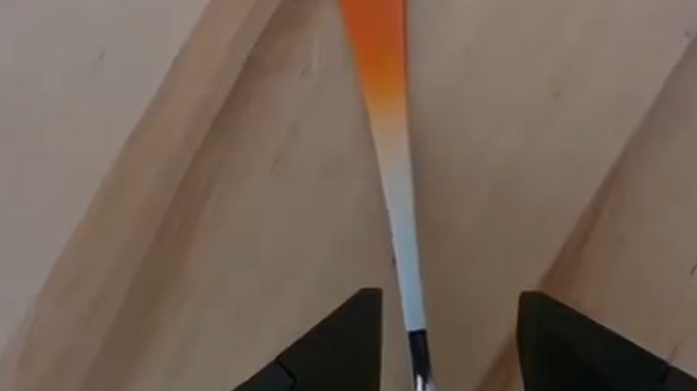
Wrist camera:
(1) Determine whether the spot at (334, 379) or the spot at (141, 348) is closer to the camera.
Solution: The spot at (334, 379).
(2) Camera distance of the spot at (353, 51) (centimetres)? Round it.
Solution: About 12cm.
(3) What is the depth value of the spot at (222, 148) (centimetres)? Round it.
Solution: About 13cm.
